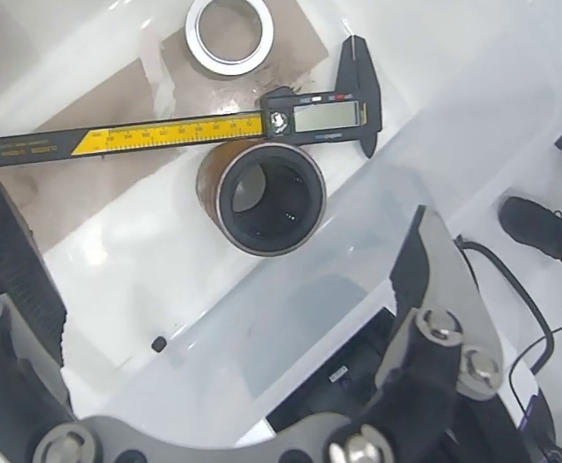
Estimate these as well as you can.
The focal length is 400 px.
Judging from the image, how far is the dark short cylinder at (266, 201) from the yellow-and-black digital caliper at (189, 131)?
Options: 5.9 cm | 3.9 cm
5.9 cm
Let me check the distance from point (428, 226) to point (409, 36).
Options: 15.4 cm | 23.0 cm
15.4 cm
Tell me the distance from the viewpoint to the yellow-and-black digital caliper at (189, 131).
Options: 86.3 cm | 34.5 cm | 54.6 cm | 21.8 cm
21.8 cm
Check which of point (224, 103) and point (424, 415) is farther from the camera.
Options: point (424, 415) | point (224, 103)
point (224, 103)
